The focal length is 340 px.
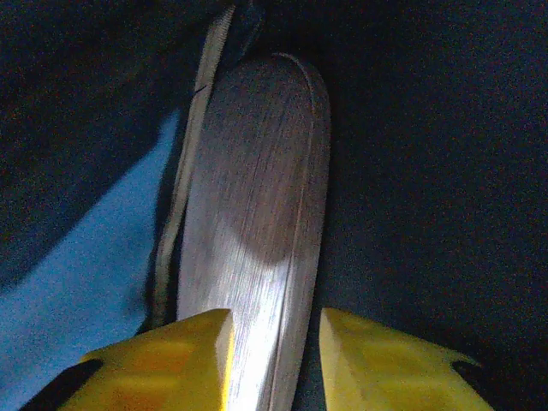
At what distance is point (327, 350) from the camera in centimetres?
8.0

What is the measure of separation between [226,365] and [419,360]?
0.146ft

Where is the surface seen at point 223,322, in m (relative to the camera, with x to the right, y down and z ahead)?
(-0.012, 0.028, 0.081)

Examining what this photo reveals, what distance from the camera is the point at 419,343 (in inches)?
2.77

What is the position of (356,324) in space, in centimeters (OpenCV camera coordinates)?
(2.0, 2.8, 8.0)

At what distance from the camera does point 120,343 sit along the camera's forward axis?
71mm

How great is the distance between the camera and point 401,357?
0.067m

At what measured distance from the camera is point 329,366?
0.078m

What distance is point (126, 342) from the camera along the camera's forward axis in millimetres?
71

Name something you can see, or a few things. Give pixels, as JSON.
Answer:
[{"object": "flat grey case", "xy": [258, 188]}]

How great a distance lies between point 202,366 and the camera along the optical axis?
6.3 centimetres

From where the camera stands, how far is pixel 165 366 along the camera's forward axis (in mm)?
64
